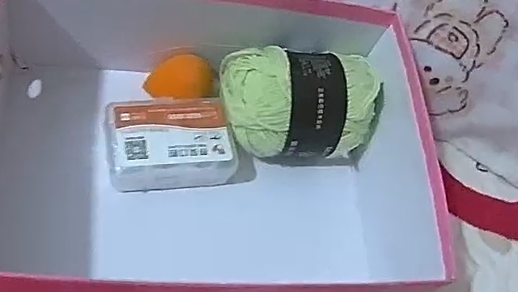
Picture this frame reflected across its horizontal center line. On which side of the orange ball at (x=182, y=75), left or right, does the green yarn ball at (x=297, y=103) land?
Right.
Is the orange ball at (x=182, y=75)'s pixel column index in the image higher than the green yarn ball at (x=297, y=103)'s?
No.
